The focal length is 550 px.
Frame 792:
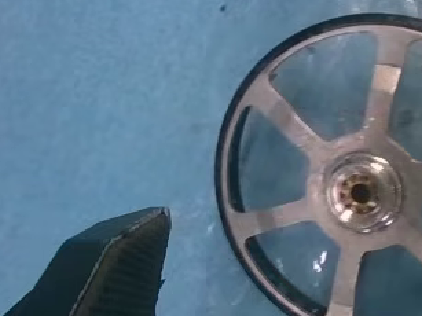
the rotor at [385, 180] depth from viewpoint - 12.4 centimeters
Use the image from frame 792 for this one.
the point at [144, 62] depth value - 18.9 centimeters
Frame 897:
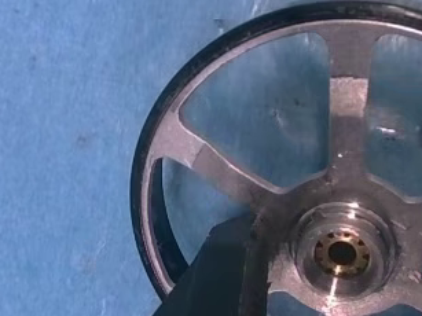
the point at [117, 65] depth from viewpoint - 13.5 centimeters
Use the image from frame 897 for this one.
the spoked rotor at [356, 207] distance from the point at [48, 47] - 8.7 centimeters
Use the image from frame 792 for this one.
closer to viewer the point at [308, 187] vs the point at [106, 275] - The point at [106, 275]
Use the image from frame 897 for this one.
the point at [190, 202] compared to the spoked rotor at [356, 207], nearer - The spoked rotor at [356, 207]
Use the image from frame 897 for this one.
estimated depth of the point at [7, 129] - 14.6 centimeters
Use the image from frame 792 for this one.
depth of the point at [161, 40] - 18.7 centimeters
